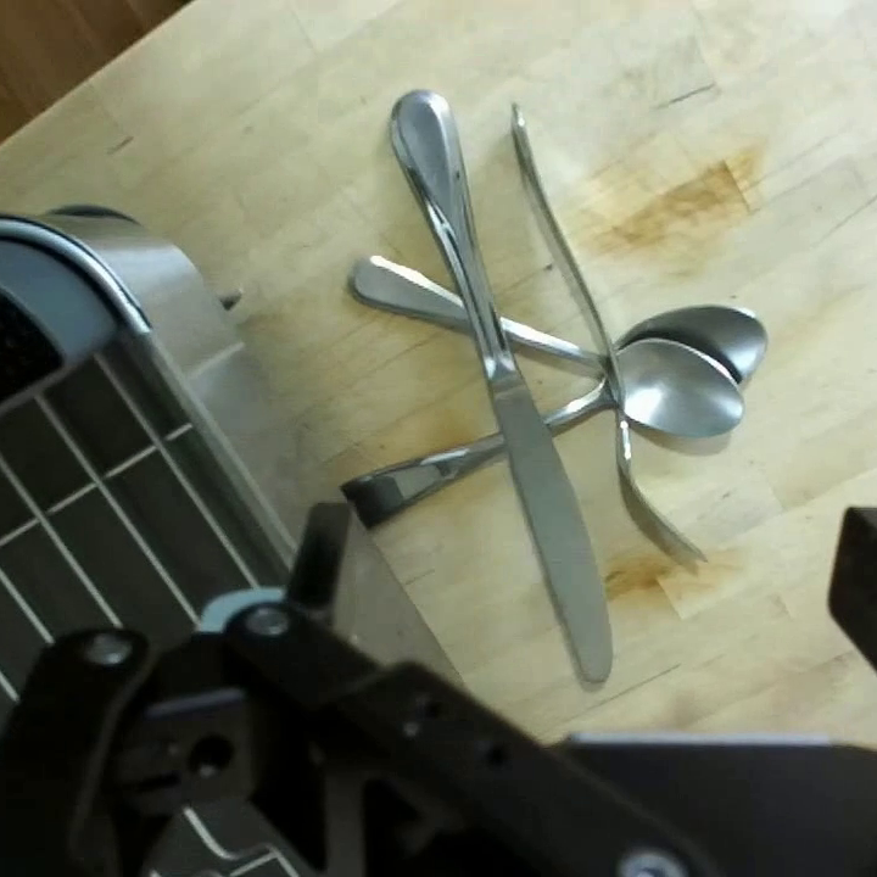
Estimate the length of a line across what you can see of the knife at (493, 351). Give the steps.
Physical size ~ 26.5 cm
Opposite edges: (410, 92), (600, 681)
Size in pixels = sqrt((600 - 410)**2 + (681 - 92)**2) = 619 px
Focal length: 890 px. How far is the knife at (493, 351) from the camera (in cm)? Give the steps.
Depth = focal length * physical size / size in pixels = 890 * 26.5 / 619 = 38.1 cm
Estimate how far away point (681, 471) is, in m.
0.377
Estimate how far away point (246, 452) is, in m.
0.279
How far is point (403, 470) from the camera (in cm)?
38.9
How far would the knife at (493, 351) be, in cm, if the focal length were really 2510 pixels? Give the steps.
Depth = focal length * physical size / size in pixels = 2510 * 26.5 / 619 = 107.5 cm
